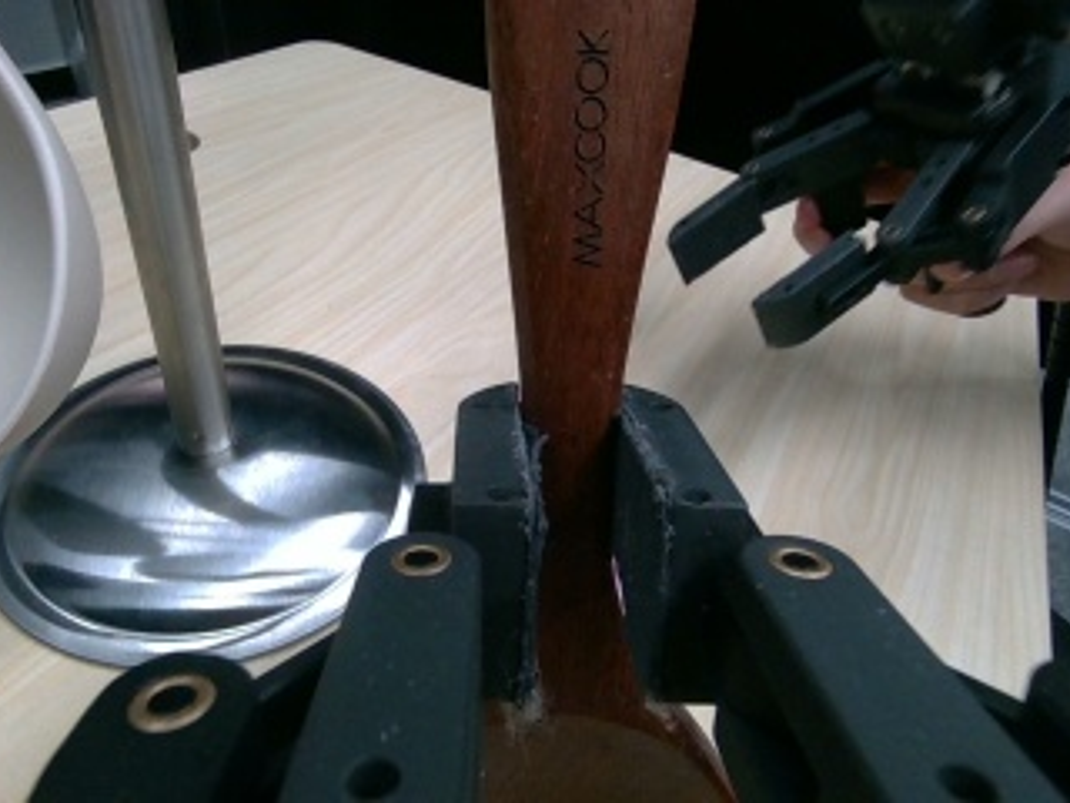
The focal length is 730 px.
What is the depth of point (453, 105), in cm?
56.3
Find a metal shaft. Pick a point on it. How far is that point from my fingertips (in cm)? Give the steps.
Where the fingertips would meet: at (563, 450), depth: about 11.4 cm
Metal shaft: at (148, 58), depth: about 16.2 cm
Ahead = object depth - fingertip depth = 16.2 - 11.4 = 4.8 cm
Right of the fingertips: about -8.9 cm
Down from the fingertips: about -8.5 cm
Distance = sqrt(ahead^2 + right^2 + down^2) = sqrt(4.8^2 + (-8.9)^2 + (-8.5)^2) = 13.2 cm
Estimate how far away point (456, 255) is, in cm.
40.0
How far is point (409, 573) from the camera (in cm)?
6.9
